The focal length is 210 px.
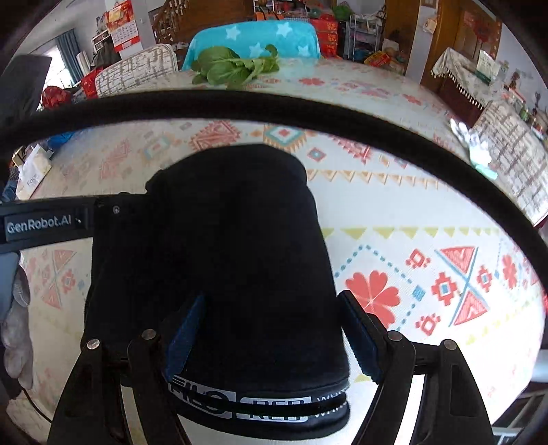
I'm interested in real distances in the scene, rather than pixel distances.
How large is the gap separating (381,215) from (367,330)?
0.13m

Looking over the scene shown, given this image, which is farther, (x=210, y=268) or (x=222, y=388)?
(x=210, y=268)

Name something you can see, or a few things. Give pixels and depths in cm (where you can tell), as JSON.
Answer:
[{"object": "black cable", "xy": [274, 102]}, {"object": "waistband", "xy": [274, 405]}, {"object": "pants", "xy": [233, 239], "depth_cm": 11.3}]

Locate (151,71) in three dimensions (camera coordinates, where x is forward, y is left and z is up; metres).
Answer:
(0.487, 0.425, 0.579)

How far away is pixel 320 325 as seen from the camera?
0.288ft

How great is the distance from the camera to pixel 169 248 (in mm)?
117

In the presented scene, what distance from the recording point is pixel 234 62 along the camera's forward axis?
0.31m

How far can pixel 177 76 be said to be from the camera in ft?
1.36

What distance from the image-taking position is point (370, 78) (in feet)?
1.15

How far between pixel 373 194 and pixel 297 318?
0.14 metres

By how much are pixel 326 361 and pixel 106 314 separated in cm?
12.9

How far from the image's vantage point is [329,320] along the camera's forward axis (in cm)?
9.1

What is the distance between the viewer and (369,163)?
0.659ft

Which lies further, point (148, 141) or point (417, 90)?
point (417, 90)

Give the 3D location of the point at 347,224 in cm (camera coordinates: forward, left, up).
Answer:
(16.6, -6.3, 0.7)

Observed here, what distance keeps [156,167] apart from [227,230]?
0.554 ft

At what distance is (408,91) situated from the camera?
33.1 centimetres

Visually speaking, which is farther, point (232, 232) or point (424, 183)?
point (424, 183)
